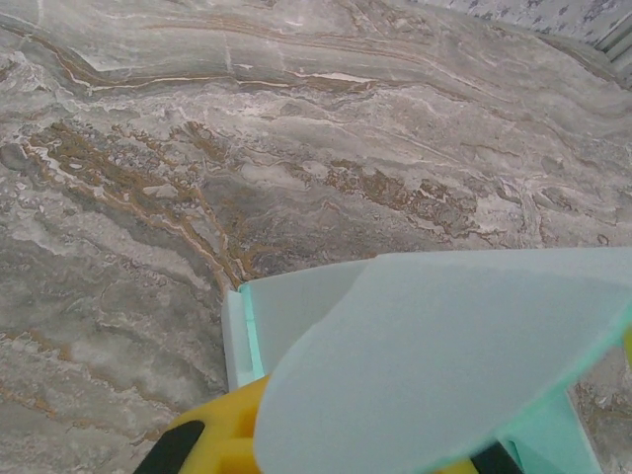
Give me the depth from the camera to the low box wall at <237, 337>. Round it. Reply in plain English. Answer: That's 7 inches.
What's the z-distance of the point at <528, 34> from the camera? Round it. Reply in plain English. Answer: 18 inches.
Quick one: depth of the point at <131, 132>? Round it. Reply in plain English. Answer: 8 inches.
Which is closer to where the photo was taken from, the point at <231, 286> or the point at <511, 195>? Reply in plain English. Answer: The point at <231, 286>, I think.
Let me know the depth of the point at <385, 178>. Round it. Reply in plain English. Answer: Roughly 10 inches.
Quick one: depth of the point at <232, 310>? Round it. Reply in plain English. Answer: The depth is 7 inches.
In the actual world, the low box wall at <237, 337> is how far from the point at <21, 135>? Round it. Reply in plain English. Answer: My estimate is 6 inches.
